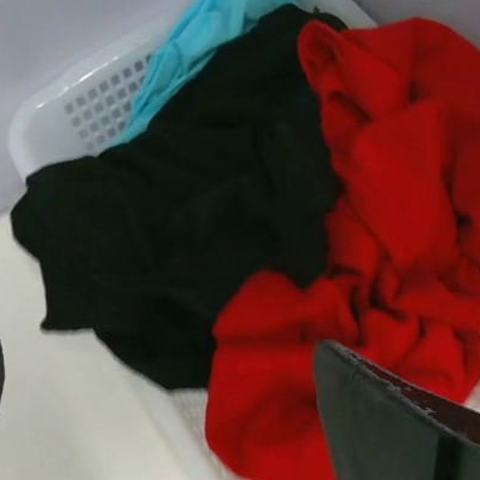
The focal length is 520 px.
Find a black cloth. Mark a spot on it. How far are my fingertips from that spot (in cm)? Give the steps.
Where the fingertips would meet: at (156, 350), depth ≈ 14.9 cm
Black cloth: at (150, 221), depth ≈ 28.5 cm
Ahead = object depth − fingertip depth = 28.5 − 14.9 = 13.6 cm
Right of the fingertips ≈ -0.7 cm
Down from the fingertips ≈ -5.2 cm
Distance = √(ahead² + right² + down²) = √(13.6² + (-0.7)² + (-5.2)²) = 14.6 cm
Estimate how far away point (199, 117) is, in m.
0.361
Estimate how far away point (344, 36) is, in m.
0.303
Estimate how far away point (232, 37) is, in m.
0.369
